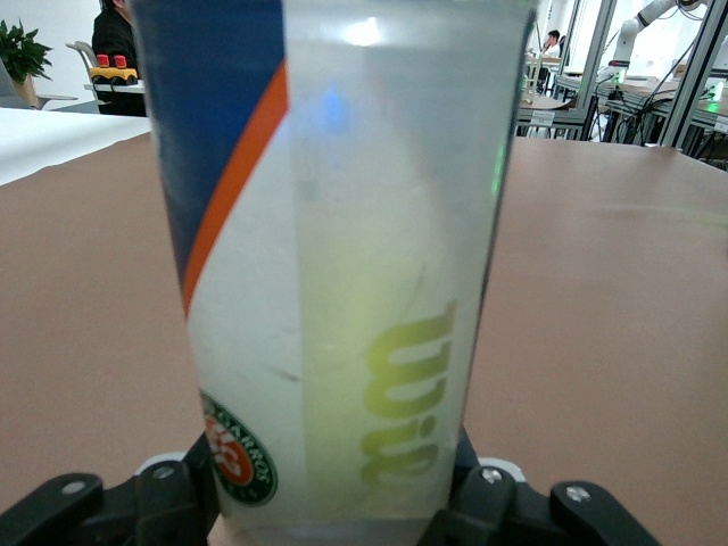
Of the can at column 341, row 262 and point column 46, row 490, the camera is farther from point column 46, row 490.
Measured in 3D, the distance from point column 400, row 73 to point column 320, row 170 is 19 millimeters.
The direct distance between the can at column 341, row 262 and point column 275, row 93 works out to 29 millimeters.
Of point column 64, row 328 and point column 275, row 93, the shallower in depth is point column 275, row 93.
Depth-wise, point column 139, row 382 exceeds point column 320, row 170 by 207 millimeters.
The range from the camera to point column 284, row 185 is 72 millimeters.
